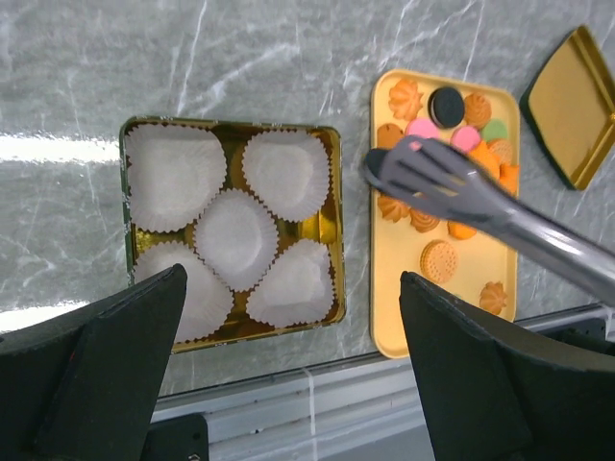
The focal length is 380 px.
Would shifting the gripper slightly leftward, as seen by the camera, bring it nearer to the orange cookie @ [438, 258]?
no

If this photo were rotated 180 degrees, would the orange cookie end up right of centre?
no

